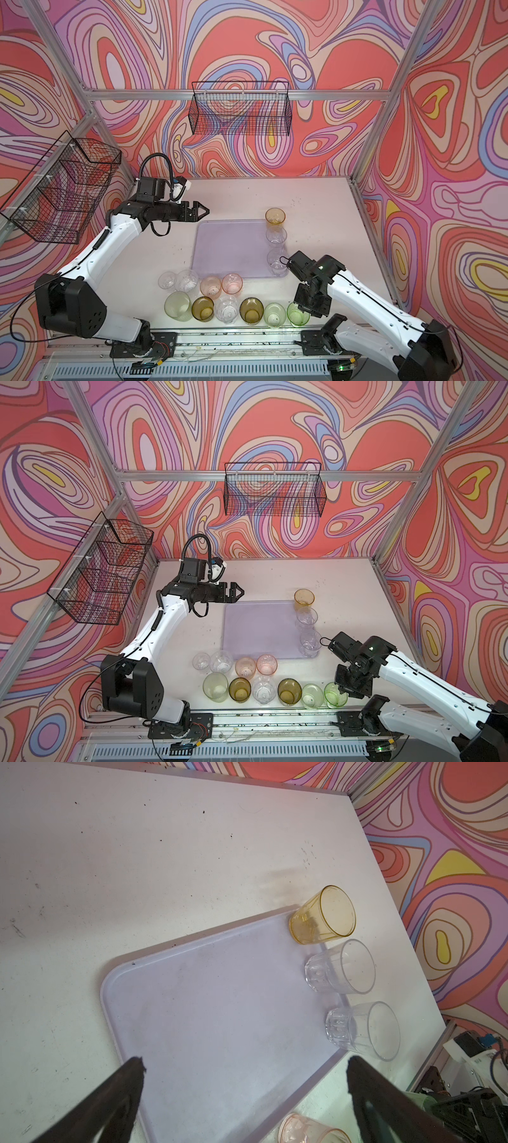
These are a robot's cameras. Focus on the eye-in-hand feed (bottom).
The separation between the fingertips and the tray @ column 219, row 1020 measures 22 cm.
